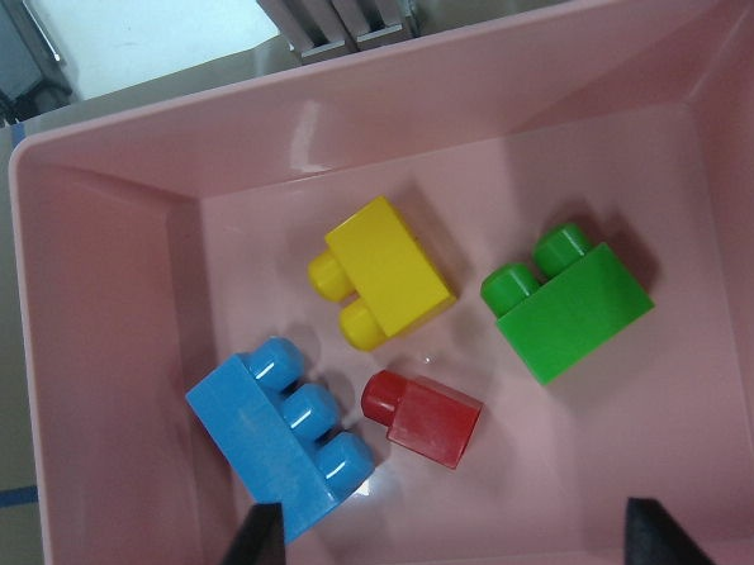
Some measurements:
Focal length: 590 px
what move, relative to the hand itself, reaches the block at x=373, y=259
I need it in centimetres.

Estimate: 3.0 centimeters left, 6.5 centimeters up and 14.3 centimeters forward.

Can you tell how far the blue brick at x=269, y=436 is from the camera in centimetres?

Roughly 30.1 centimeters from the viewpoint.

The blue brick at x=269, y=436: left or right of the hand?

Left.

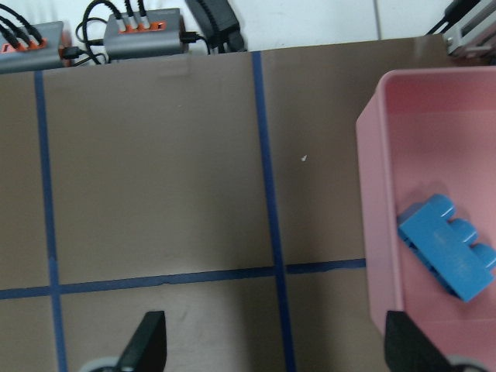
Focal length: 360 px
Can you tell how far the block at x=442, y=240 is from the camera in centimetres?

Roughly 34.2 centimeters from the viewpoint.

The block at x=442, y=240: left or right of the hand?

Right.

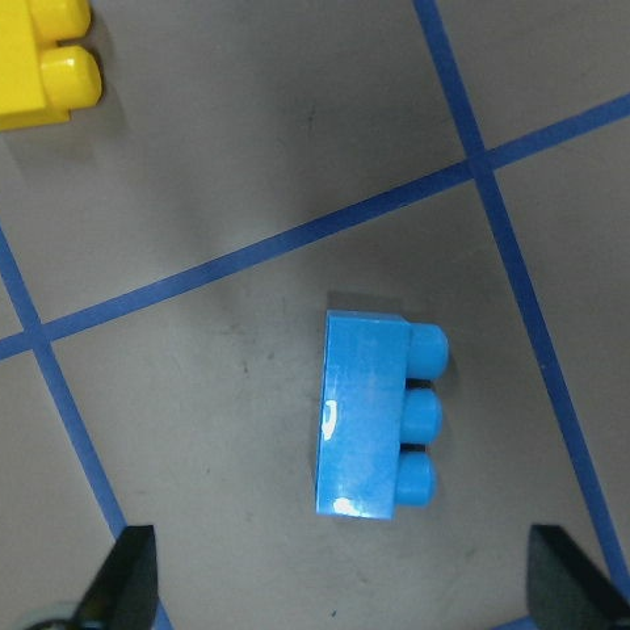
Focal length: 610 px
Can you tell how far the block at x=369, y=473 is from the camera in centimetres?

Roughly 28.7 centimeters from the viewpoint.

The block at x=369, y=473: left or right of the hand?

Right.

